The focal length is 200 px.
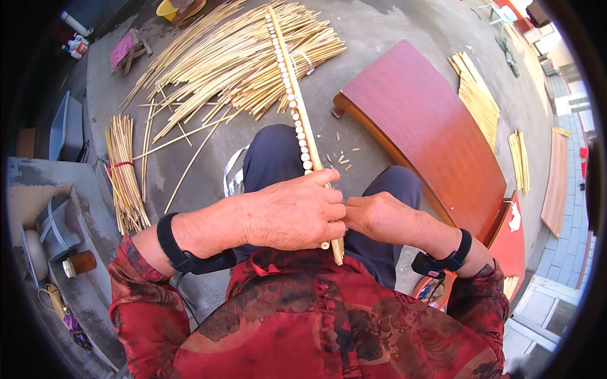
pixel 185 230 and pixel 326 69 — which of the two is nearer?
pixel 185 230

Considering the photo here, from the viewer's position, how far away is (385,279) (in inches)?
14.86

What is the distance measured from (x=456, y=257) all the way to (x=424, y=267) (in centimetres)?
6.1

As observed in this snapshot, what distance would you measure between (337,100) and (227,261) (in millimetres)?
577

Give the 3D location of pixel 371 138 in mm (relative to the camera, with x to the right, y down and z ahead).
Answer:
(273, -197, 734)

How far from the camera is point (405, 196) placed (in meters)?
0.38

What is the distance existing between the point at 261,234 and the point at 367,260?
0.27 meters

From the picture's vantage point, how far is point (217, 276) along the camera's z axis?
0.73m

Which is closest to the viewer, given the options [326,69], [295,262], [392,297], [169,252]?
[169,252]

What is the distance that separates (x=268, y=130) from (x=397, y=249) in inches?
14.10

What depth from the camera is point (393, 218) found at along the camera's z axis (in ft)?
0.79

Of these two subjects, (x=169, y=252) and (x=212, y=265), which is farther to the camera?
(x=212, y=265)

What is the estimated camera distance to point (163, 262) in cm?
16.4

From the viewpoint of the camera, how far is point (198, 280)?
71.5 centimetres

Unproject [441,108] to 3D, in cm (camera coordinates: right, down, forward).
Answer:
(51.8, -29.9, 55.4)

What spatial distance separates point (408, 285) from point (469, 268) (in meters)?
0.69

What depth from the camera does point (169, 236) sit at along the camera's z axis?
16.8 centimetres

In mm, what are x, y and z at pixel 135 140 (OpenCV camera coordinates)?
(-846, -237, 684)

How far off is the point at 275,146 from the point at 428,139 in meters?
0.55

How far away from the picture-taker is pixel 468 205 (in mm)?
568

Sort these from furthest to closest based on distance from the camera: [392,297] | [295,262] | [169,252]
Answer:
[295,262] → [392,297] → [169,252]

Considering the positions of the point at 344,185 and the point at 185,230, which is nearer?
the point at 185,230

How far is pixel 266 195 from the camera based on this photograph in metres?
0.20
